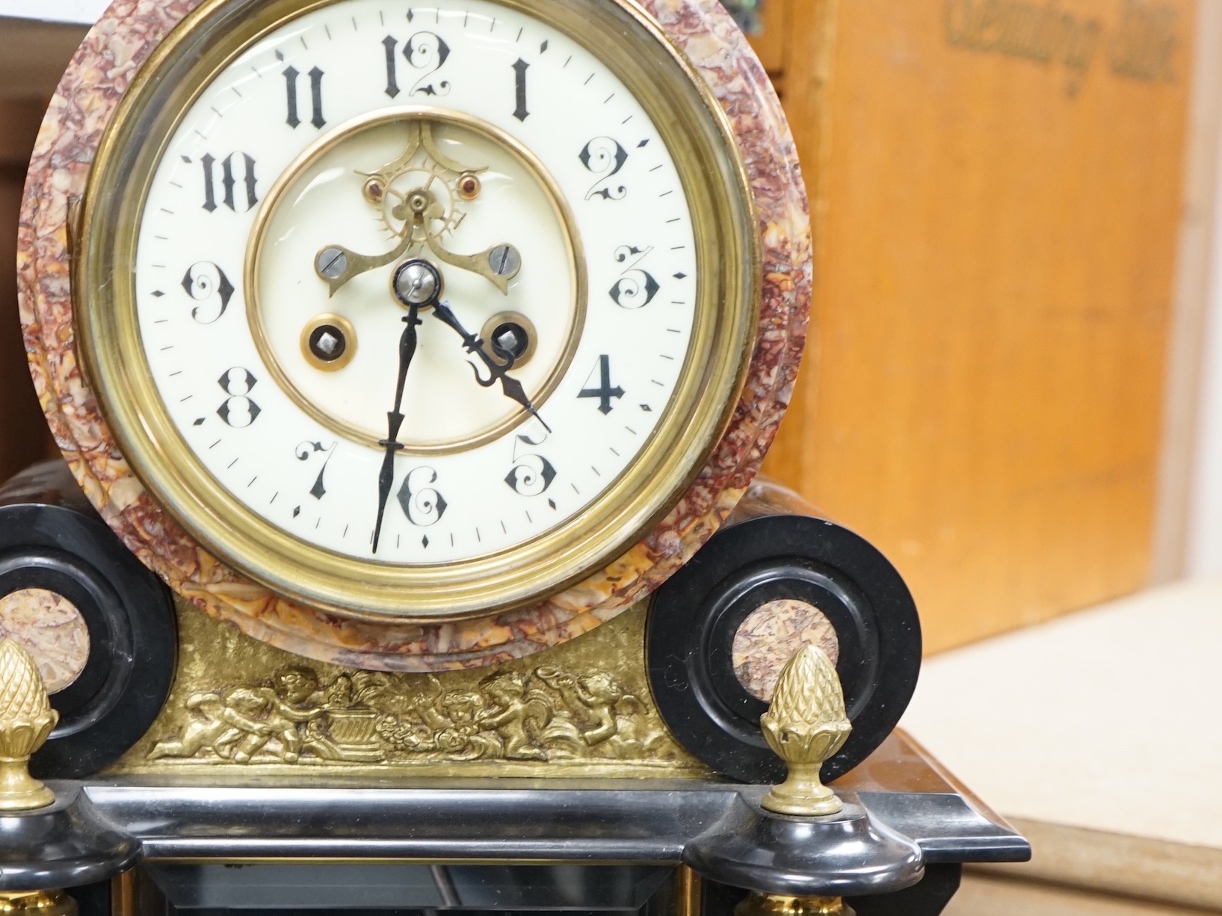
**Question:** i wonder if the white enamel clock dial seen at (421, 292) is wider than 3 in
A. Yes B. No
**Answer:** A. Yes

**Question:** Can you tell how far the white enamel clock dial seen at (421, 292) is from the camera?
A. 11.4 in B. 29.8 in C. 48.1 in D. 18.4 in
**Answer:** B. 29.8 in

